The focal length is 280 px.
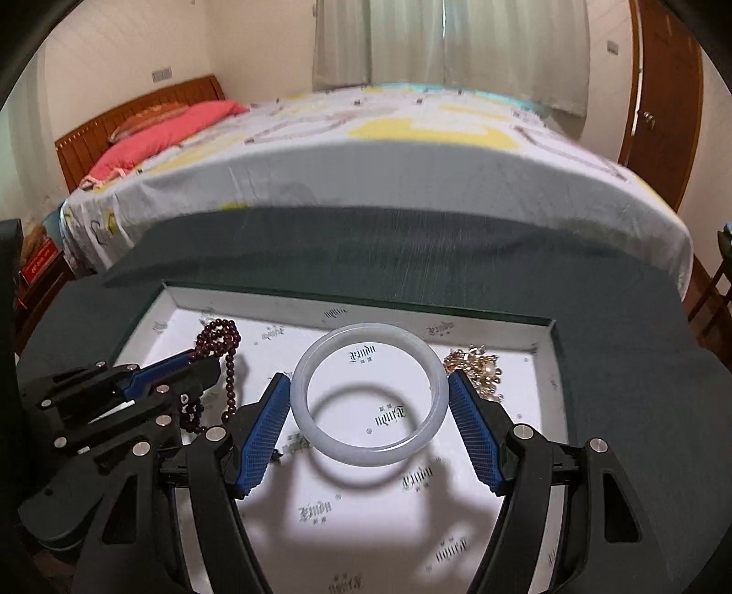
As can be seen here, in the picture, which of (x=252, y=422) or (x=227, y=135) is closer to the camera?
(x=252, y=422)

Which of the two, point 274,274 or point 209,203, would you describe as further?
point 209,203

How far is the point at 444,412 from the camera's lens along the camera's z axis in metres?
0.107

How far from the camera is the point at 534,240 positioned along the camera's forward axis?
0.976ft

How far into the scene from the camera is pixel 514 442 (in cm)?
6.8

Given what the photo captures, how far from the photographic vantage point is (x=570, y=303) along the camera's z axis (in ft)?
0.731

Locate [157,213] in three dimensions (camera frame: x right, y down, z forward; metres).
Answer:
(-0.488, -0.214, 0.483)

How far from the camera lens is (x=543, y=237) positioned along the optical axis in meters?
0.301

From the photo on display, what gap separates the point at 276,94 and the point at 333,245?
1.929 metres

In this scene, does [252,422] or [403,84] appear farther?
[403,84]

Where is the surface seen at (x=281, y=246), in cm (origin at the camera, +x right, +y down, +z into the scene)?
(-10.5, -7.1, 31.5)

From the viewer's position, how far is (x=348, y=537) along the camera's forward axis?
11.2cm

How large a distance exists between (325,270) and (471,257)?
0.503ft

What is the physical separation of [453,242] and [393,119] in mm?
333

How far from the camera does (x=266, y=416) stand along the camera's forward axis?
87mm

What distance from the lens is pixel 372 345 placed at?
0.644 feet

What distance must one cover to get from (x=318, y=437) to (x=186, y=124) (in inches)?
57.97
